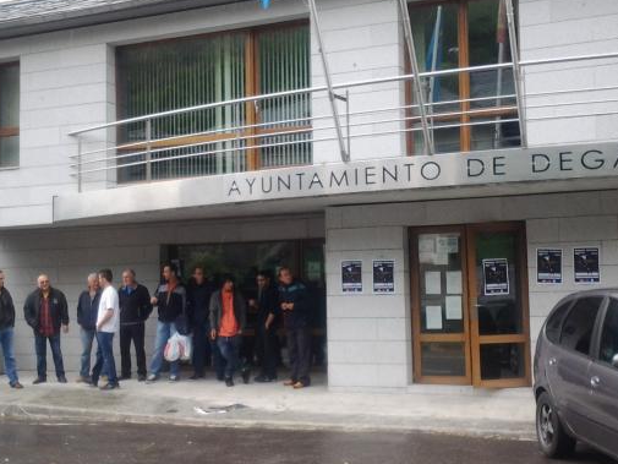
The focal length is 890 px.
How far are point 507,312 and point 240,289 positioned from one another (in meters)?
5.09

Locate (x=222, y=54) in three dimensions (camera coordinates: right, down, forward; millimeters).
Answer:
(-1433, -2942, 14833)

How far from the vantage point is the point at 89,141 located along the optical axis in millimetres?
15431

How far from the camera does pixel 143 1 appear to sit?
567 inches

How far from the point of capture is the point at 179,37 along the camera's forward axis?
1507 centimetres

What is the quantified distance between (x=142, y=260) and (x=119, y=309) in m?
1.90

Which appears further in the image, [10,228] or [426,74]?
[10,228]

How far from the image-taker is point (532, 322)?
11951 mm

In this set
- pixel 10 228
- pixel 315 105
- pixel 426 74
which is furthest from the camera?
pixel 10 228

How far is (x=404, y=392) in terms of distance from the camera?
1261 cm

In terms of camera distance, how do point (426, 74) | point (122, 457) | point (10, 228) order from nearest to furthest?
point (122, 457), point (426, 74), point (10, 228)

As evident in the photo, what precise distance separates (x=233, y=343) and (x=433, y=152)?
4.50 metres

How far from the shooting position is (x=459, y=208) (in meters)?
12.5

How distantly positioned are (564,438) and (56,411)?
7463mm

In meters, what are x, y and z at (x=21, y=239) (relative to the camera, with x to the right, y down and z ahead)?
(-5.30, 0.13, 16.88)

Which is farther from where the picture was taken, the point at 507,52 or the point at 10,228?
the point at 10,228

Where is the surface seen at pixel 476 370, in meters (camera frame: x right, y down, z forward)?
(2.35, 1.94, 12.38)

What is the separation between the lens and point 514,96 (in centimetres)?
1108

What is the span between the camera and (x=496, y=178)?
10.8m

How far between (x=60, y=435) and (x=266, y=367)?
3.86 meters

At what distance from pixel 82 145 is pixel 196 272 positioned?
3118mm

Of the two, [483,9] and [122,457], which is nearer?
[122,457]

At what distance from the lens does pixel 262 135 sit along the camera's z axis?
12.7 meters
